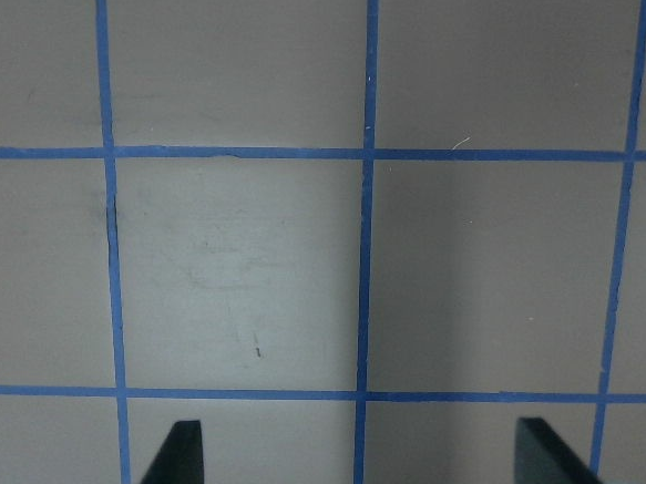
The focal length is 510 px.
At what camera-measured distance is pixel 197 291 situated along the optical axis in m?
0.499

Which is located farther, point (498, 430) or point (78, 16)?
point (498, 430)

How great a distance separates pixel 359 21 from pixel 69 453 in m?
0.515

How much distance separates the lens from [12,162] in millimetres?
478

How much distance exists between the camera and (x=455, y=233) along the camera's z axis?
49.0 centimetres

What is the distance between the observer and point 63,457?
1.729ft

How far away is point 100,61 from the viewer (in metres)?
0.464

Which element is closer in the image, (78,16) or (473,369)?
(78,16)

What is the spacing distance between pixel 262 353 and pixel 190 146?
0.697 ft

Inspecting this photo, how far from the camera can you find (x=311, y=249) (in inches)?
19.39

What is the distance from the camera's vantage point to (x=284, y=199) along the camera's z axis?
19.08 inches

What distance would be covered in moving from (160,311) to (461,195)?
31.2cm

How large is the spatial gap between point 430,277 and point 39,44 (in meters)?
0.421

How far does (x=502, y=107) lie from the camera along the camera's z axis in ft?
1.547

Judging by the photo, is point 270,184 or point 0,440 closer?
point 270,184

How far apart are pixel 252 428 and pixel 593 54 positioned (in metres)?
0.482

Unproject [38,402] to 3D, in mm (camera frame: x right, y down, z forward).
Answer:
(-290, 164, 517)

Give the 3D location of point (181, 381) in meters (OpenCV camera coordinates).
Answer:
(-0.143, 0.141, 0.514)

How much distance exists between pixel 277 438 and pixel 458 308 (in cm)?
22.5

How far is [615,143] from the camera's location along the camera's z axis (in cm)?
47.6

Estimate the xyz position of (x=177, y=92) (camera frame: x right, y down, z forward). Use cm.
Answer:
(-13.3, -13.7, 46.8)
